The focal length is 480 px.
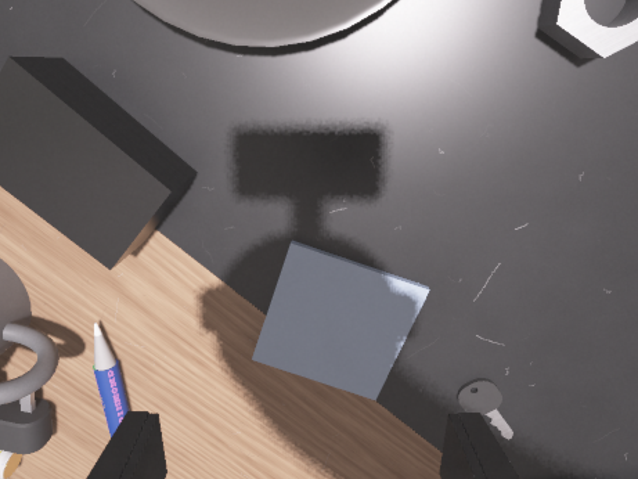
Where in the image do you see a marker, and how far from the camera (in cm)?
(108, 382), 26.1 cm

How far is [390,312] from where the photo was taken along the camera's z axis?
0.245m

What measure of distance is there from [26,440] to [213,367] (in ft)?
0.385

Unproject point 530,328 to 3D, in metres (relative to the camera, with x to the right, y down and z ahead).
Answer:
(0.109, 0.046, 0.248)

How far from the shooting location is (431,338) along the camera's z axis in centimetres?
25.3

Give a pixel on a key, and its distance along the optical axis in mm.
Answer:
[485,402], 261 mm

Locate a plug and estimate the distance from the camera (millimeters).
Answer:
[11,424], 261 millimeters

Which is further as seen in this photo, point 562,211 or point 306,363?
point 306,363

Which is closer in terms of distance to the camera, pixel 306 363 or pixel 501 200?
pixel 501 200

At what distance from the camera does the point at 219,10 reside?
19.3 cm

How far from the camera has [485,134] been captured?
8.58 inches

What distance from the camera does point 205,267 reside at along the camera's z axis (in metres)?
0.248

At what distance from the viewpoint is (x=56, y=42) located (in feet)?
0.708

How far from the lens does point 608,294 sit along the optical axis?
239 mm

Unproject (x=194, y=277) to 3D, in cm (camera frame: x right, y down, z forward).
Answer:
(-6.6, 2.0, 25.0)

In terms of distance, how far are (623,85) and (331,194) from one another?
12.9cm

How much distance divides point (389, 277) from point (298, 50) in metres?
0.112

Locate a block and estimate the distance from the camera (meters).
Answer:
[75, 157], 0.194 meters

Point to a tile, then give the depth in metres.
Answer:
(338, 320), 0.248 metres

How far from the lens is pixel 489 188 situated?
22.6 cm

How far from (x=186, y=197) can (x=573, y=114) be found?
0.178m
